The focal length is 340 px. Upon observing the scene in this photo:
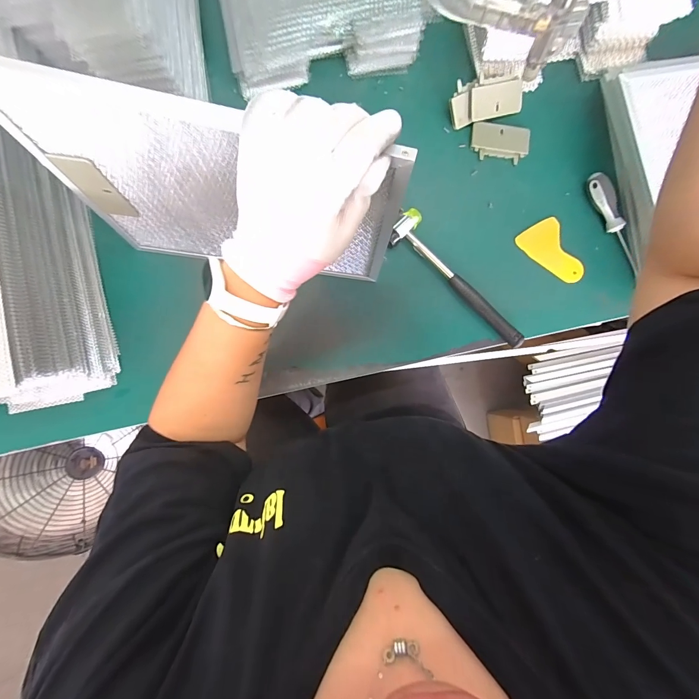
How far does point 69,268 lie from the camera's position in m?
0.42

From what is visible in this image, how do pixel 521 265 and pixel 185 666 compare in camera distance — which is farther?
pixel 521 265

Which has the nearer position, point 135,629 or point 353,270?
point 135,629

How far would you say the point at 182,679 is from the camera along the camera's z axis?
0.18 m

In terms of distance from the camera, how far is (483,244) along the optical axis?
50.6 cm

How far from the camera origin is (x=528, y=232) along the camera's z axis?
0.49 metres

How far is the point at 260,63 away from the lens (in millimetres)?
459

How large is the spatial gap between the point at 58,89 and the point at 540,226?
1.843ft

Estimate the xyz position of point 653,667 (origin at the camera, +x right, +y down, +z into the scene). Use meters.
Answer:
(0.129, 0.134, 0.143)

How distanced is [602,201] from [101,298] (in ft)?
2.33

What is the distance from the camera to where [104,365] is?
1.451 feet

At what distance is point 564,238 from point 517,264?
79 millimetres

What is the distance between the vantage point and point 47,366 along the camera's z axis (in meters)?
0.36

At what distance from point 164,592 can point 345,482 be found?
0.14 metres

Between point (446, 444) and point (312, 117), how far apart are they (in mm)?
254

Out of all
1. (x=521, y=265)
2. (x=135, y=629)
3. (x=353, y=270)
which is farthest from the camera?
(x=521, y=265)

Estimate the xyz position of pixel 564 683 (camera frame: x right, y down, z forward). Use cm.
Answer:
(9.7, 15.0, 15.1)

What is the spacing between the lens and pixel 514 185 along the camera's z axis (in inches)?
19.73

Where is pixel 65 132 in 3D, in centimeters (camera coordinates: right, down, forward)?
(-25.5, -19.4, 30.2)

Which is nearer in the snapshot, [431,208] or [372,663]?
[372,663]

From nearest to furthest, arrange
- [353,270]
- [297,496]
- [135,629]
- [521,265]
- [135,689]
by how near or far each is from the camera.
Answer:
[135,689] → [135,629] → [297,496] → [353,270] → [521,265]

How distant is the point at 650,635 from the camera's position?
148mm

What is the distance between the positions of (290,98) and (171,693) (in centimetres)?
33.7
